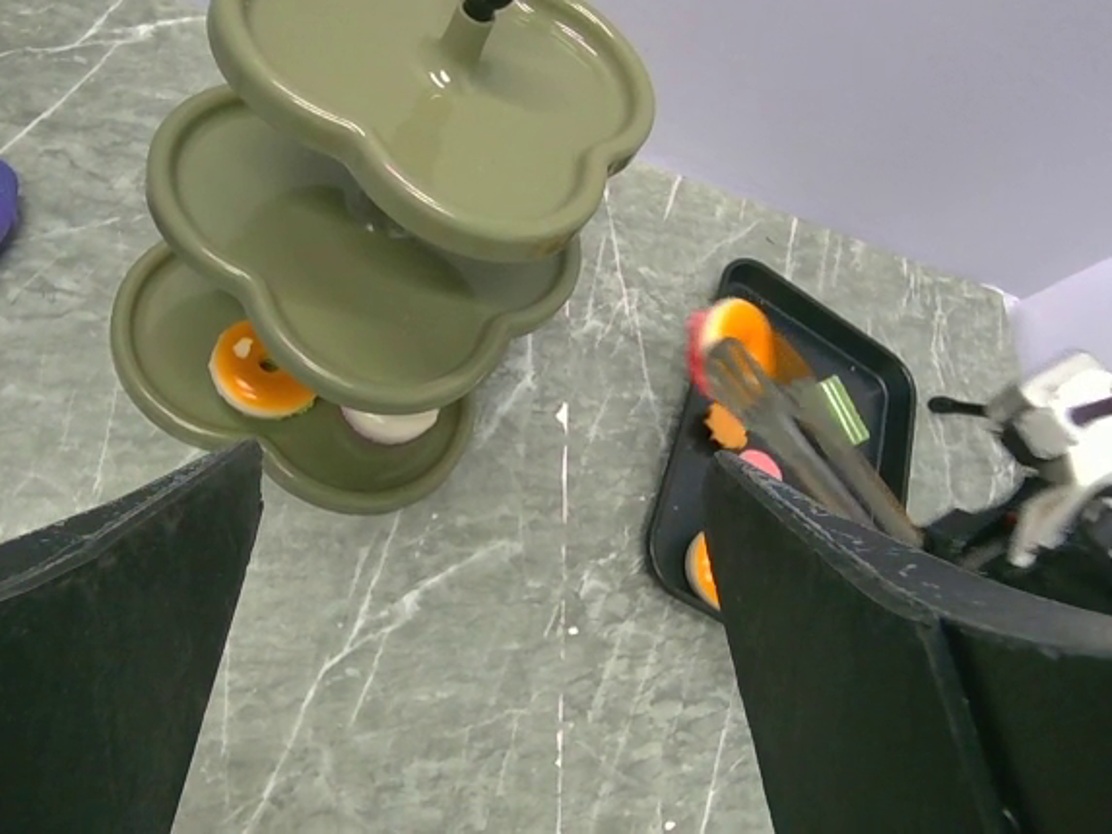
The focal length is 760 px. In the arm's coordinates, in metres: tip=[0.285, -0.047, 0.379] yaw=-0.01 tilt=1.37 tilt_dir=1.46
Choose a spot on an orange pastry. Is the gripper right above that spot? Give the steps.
Orange pastry: at (247, 377)
Where the gripper would land: (244, 652)
Error right in the image ~ -0.029 m
Error up in the image ~ 0.159 m
Image right, in the arm's axes = (cos(yaw), sin(yaw)) = (cos(-0.01), sin(-0.01)) = (1.000, -0.010)
Image up, in the arm's axes = (-sin(yaw), cos(yaw)) = (0.010, 1.000)
Move = error right * image right + error up * image up = -0.029 * (1.000, -0.010) + 0.159 * (0.010, 1.000) = (-0.027, 0.159) m
Target = tip + move = (0.285, -0.047) + (-0.027, 0.159) = (0.258, 0.112) m
Distance to move = sqrt((-0.027)**2 + 0.159**2) = 0.161 m
Lined up (within 0.02 m)? 0.161 >= 0.02, so no
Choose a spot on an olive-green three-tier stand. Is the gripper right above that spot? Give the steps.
Olive-green three-tier stand: at (381, 194)
Where the gripper would land: (244, 652)
Error right in the image ~ -0.005 m, ignoring height (the point only appears right of the landing spot because of the viewpoint)
Error up in the image ~ 0.138 m
Image right, in the arm's axes = (cos(yaw), sin(yaw)) = (cos(-0.01), sin(-0.01)) = (1.000, -0.010)
Image up, in the arm's axes = (-sin(yaw), cos(yaw)) = (0.010, 1.000)
Move = error right * image right + error up * image up = -0.005 * (1.000, -0.010) + 0.138 * (0.010, 1.000) = (-0.004, 0.138) m
Target = tip + move = (0.285, -0.047) + (-0.004, 0.138) = (0.281, 0.091) m
Distance to move = sqrt((-0.004)**2 + 0.138**2) = 0.138 m
Lined up (within 0.02 m)? 0.138 >= 0.02, so no
